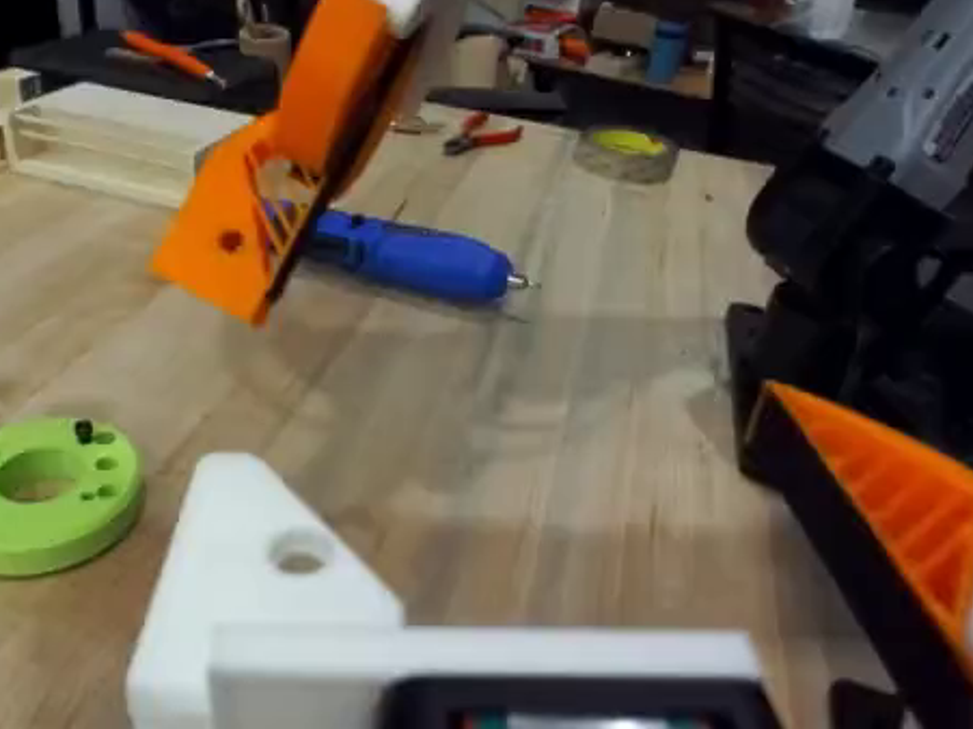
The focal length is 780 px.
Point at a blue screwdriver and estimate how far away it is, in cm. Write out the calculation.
Pixel: (415, 255)
Edges: (408, 291), (424, 228)
Span in the image = √((424 - 408)² + (291 - 228)²) = 65 px
True span ≈ 4.6 cm
Distance = focal length × true span / span in the image = 780 × 4.6 / 65 = 55.2 cm
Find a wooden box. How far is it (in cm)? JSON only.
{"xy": [113, 136], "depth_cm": 66.4}
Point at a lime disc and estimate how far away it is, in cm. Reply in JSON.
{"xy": [37, 490], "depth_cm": 37.1}
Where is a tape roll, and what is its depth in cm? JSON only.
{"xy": [631, 152], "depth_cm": 81.0}
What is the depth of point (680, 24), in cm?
179.9
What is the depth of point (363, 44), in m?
0.23
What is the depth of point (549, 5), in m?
2.06
